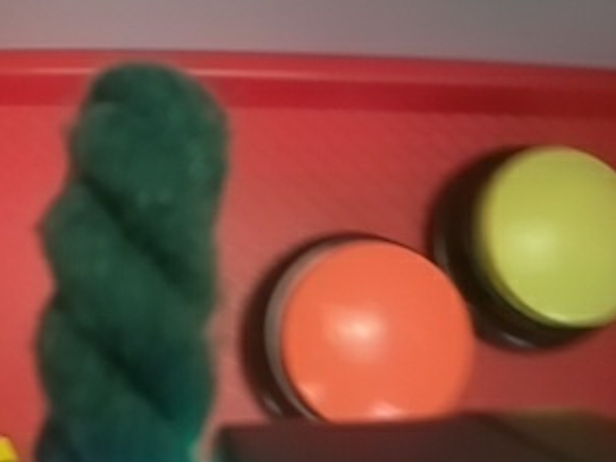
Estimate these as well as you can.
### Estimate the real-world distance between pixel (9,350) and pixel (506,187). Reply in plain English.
Roughly 202 mm in a straight line.

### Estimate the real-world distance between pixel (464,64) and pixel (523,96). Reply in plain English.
Roughly 31 mm in a straight line.

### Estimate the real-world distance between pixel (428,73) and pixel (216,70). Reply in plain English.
Roughly 90 mm in a straight line.

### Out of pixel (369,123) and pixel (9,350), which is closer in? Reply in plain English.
Looks like pixel (9,350).

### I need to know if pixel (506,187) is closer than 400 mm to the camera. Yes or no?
Yes

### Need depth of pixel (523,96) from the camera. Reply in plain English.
It's roughly 331 mm from the lens.

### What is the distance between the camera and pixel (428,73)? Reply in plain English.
Around 315 mm.

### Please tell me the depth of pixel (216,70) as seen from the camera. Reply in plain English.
About 287 mm from the camera.

